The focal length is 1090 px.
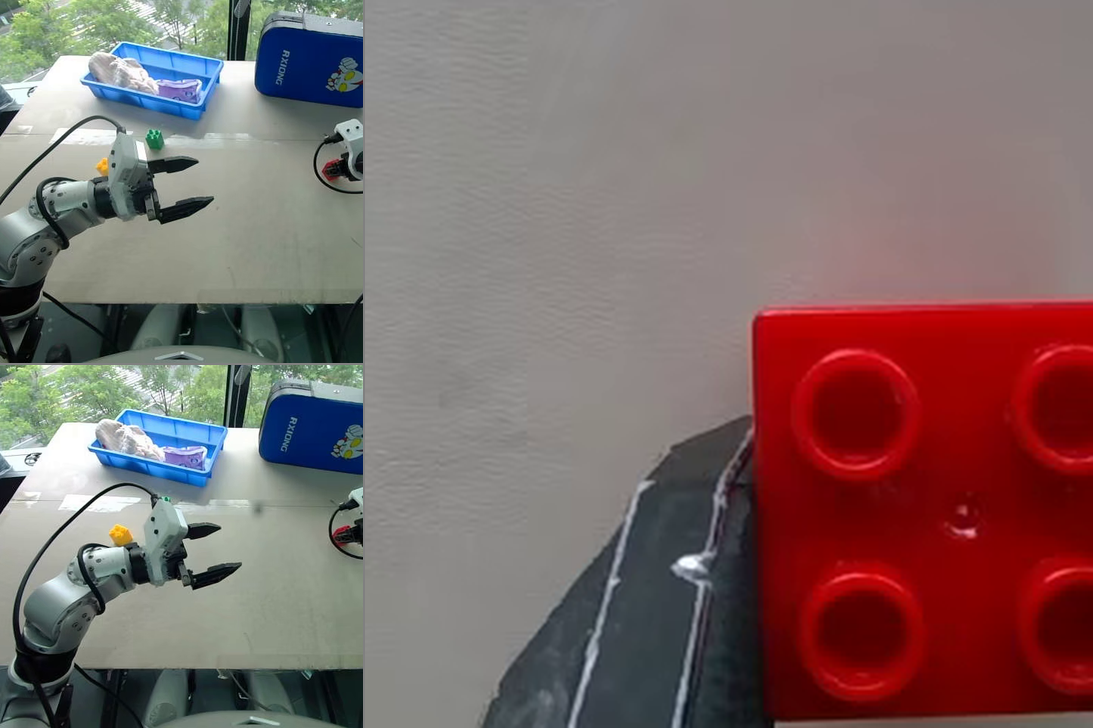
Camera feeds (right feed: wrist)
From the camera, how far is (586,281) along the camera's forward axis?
4.27 inches

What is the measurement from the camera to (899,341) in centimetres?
8.3

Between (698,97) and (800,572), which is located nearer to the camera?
(800,572)

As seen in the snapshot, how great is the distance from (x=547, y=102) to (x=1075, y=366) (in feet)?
0.192

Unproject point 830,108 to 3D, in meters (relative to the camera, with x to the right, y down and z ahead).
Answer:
(0.010, -0.026, 0.108)

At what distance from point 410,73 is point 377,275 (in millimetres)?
20

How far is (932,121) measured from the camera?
0.107 meters

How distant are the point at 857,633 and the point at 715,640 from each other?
0.018 metres

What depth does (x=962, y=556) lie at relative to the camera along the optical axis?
0.268ft

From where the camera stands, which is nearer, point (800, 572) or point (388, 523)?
point (800, 572)

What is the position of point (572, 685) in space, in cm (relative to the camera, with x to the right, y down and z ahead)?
(-0.9, 1.9, 6.7)

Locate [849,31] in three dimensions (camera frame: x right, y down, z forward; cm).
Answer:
(1.2, -3.4, 10.7)

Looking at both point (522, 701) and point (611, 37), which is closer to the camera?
point (522, 701)

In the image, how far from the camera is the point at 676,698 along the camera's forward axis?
6.4 cm

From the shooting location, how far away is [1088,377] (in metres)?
0.079

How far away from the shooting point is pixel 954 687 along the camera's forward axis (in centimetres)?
8.2

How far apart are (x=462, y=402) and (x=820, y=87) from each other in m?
0.047

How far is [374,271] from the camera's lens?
109 millimetres

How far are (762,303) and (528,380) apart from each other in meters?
0.024

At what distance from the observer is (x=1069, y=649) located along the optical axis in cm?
8.0
